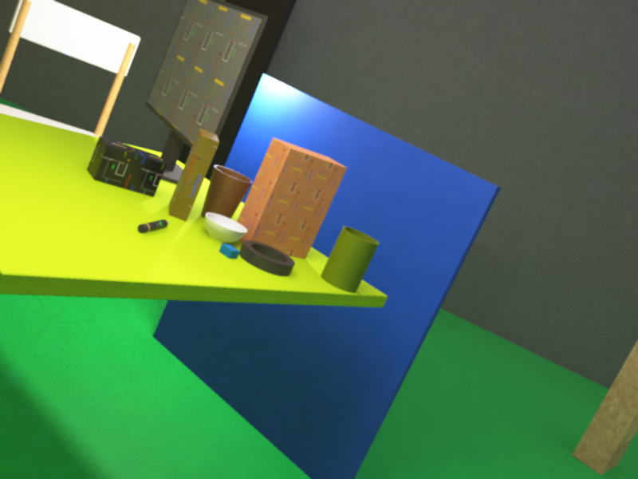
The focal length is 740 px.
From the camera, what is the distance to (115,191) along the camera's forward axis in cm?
148.1

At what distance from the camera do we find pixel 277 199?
1.51 metres

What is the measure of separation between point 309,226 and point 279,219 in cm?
8.9

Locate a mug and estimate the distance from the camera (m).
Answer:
(349, 259), 1.506 m

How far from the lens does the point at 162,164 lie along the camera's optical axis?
1547 millimetres

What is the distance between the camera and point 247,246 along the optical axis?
142.3 cm

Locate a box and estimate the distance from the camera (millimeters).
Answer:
(193, 174), 1470 millimeters

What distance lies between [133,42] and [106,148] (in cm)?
131.4

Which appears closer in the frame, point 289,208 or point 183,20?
point 289,208

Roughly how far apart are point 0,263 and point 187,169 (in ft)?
1.92

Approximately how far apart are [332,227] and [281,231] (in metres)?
0.50

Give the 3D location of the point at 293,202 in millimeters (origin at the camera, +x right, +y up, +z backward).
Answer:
(-53, 78, -1540)

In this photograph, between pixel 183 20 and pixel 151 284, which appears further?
pixel 183 20

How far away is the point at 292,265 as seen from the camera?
1433 millimetres

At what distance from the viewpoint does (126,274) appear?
1.07m

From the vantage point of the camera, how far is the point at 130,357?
2.22 metres

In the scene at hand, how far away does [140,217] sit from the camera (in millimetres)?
1382

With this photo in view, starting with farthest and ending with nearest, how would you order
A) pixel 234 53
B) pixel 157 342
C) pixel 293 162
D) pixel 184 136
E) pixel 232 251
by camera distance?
pixel 157 342 → pixel 184 136 → pixel 234 53 → pixel 293 162 → pixel 232 251

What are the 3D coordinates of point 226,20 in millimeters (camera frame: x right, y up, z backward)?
(-215, 511, -1720)
